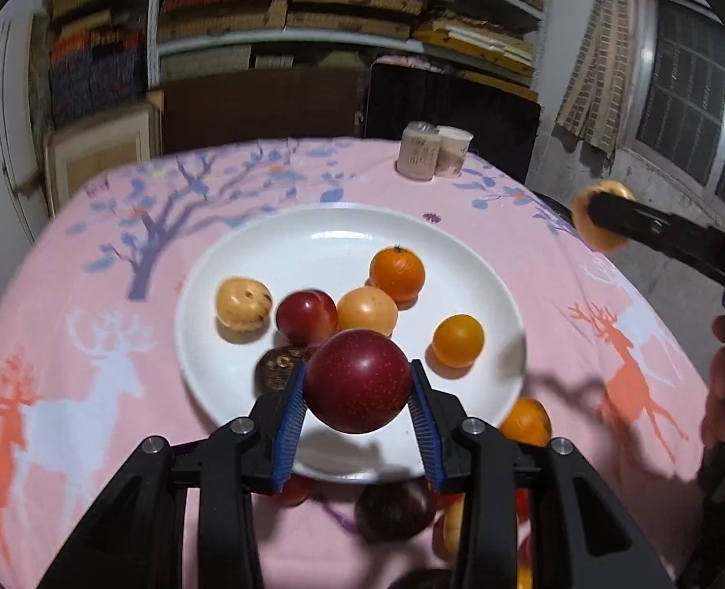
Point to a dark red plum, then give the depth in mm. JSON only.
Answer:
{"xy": [358, 381], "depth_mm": 100}

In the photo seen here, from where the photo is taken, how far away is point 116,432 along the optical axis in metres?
0.14

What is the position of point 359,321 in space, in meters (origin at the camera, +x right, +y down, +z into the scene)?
(-0.002, 0.018, 0.202)

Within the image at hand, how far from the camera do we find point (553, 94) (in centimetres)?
117.8

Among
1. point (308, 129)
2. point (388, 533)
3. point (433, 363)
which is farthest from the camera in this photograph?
point (308, 129)

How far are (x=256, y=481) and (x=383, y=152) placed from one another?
0.59 m

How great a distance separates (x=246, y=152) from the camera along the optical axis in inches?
19.16

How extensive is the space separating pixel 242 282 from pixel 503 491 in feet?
0.63

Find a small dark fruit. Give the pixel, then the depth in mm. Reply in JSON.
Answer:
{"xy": [278, 369], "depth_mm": 166}

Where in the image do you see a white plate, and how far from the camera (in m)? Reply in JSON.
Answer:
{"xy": [273, 245], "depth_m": 0.269}

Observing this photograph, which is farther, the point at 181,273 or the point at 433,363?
the point at 181,273

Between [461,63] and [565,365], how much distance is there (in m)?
1.54

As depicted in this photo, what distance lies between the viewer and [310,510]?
5.39 inches

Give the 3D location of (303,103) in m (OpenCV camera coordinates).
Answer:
(-0.242, -0.794, 1.071)

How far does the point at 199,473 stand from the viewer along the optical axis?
2.38 inches

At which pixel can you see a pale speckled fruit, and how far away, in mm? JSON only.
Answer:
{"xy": [243, 303], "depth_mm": 190}

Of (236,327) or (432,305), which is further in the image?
(432,305)

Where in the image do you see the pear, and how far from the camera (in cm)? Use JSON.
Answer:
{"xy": [585, 215], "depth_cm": 11.9}

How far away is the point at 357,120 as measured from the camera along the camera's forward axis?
1.18 m

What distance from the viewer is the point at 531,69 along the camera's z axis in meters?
1.12

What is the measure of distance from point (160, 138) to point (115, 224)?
3.076ft

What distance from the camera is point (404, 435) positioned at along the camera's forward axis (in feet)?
0.56
